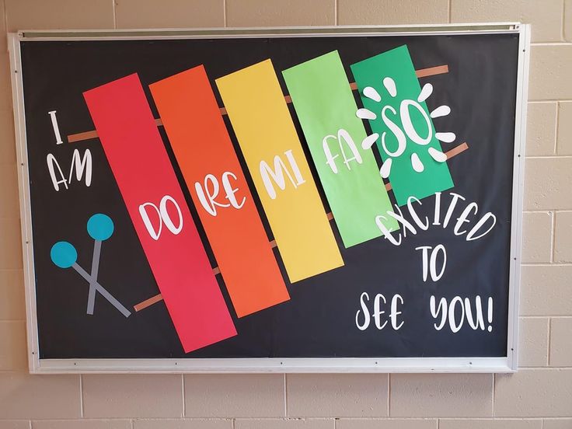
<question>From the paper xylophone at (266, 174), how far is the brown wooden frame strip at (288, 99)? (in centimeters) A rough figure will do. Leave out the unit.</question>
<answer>28</answer>
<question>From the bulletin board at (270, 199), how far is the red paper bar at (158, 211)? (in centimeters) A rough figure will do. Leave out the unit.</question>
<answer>41</answer>
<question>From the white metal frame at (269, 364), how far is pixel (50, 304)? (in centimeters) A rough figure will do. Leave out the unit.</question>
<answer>84</answer>
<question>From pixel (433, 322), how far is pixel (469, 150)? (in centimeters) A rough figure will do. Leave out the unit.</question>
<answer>64</answer>
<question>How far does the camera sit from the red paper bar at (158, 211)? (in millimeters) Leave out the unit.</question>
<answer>2077</answer>
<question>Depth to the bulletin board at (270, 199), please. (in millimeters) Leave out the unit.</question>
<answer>2068</answer>
